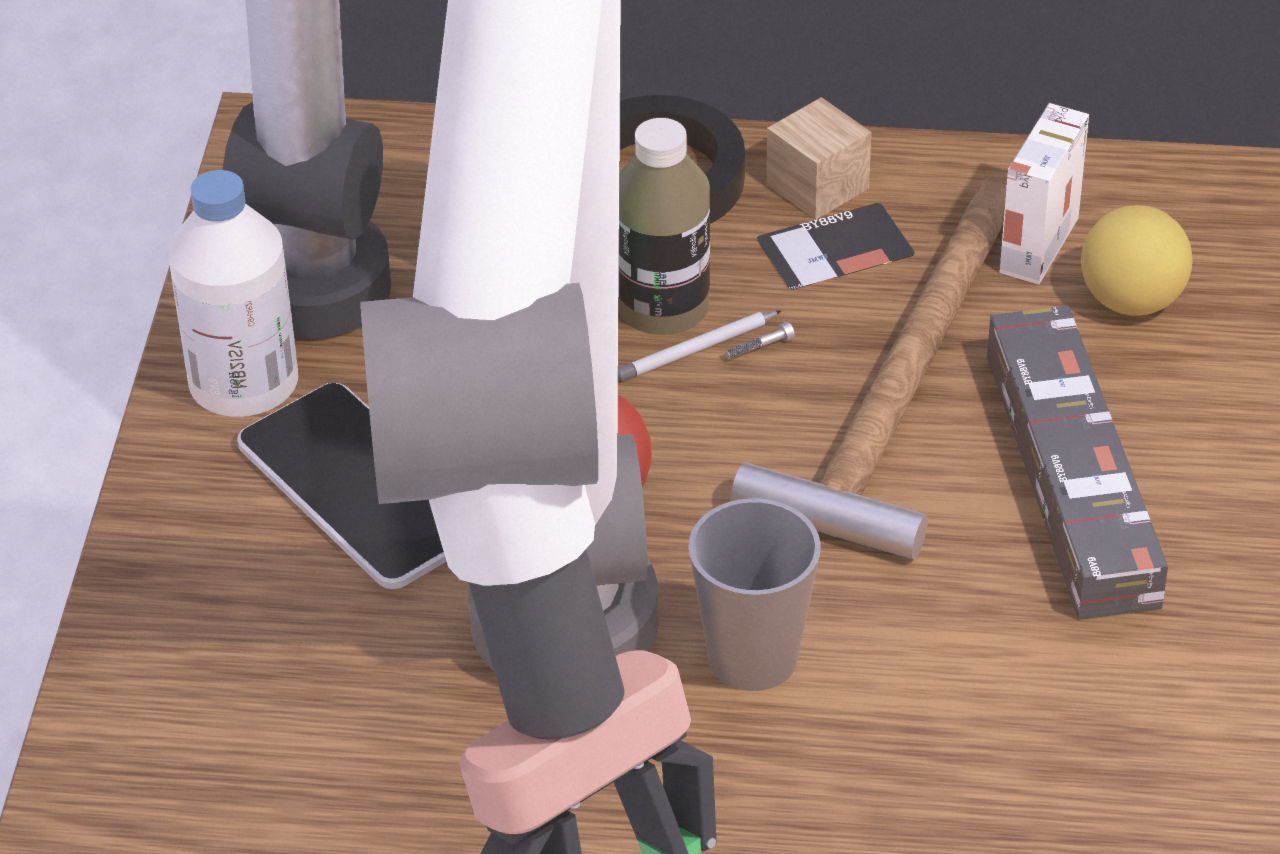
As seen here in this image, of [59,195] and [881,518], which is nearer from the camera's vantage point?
[881,518]

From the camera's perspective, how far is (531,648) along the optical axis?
4.314ft

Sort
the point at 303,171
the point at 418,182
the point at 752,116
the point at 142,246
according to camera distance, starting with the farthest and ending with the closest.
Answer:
the point at 142,246 > the point at 752,116 > the point at 418,182 > the point at 303,171

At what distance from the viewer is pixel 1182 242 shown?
1968 mm

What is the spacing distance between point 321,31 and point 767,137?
0.329 meters

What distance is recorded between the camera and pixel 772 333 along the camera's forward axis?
1.983 metres

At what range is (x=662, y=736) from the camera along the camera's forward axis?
1365 mm

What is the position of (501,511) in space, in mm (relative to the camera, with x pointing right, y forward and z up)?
(-54, 1280, -33)

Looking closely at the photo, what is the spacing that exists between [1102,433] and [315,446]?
45.7cm

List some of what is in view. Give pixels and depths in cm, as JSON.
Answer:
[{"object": "box", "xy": [1043, 193], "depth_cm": 197.2}, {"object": "bottle", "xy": [663, 233], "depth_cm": 193.9}]

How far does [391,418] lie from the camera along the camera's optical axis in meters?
1.250

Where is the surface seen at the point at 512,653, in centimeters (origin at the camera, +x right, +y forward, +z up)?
(-5.1, 131.9, -9.1)

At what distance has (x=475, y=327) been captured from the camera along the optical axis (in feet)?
4.135

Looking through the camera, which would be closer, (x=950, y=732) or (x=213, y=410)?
(x=950, y=732)

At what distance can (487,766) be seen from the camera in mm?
1331

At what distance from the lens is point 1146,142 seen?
2.119 m

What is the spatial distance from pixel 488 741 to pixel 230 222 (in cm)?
60.4

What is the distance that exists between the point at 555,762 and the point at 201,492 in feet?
2.040
